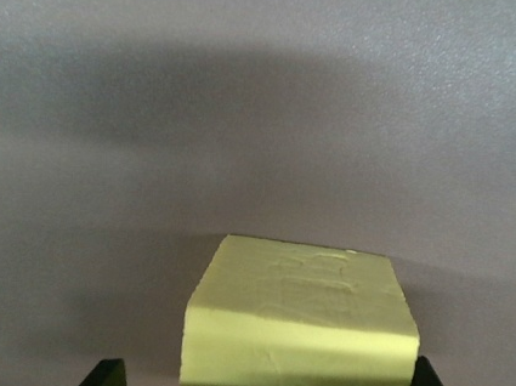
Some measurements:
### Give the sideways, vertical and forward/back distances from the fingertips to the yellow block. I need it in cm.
Right by 1.1 cm, up by 2.9 cm and back by 4.3 cm.

